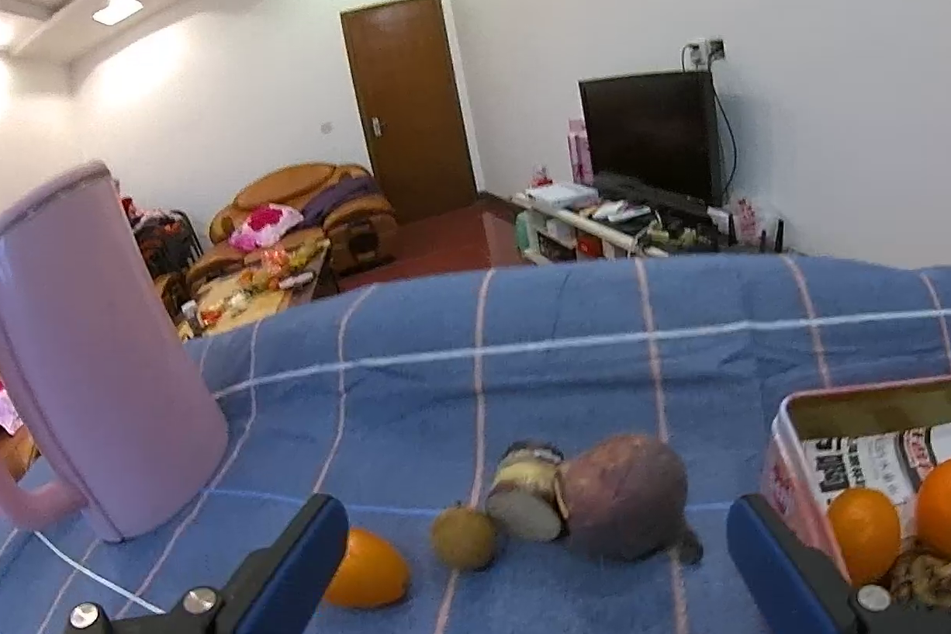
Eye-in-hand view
The distance from the camera to the purple-brown fruit seen at (624, 491) comes out to 0.16 m.
The purple-brown fruit seen at (624, 491) measures 0.05 m across.
The Euclidean distance from the purple-brown fruit seen at (624, 491) to the orange seen at (865, 522) measures 0.09 m.
Depth-wise, of the orange seen at (865, 522) and the tall pink kettle, the nearer is the orange.
